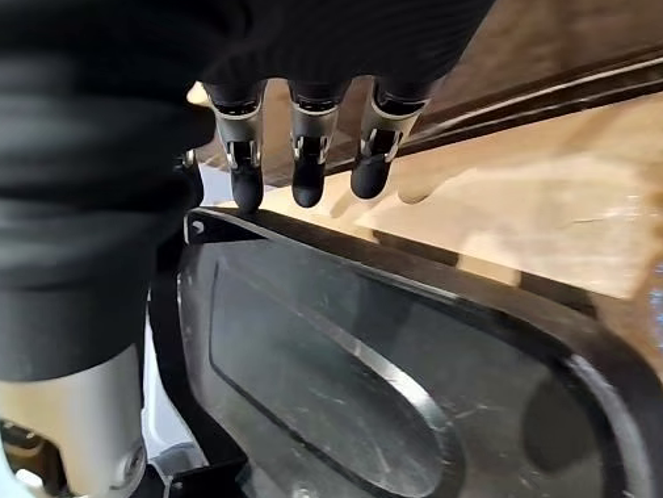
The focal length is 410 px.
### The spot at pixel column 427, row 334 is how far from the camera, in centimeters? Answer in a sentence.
Seen from the camera, the spot at pixel column 427, row 334 lies at a depth of 15.1 cm.

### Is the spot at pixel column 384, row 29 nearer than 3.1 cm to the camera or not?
No

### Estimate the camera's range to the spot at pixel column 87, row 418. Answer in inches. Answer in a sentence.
From the lens, the spot at pixel column 87, row 418 is about 2.5 in away.

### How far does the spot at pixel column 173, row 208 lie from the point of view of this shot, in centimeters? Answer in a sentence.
Along the camera's viewing axis, the spot at pixel column 173, row 208 is 5.9 cm out.

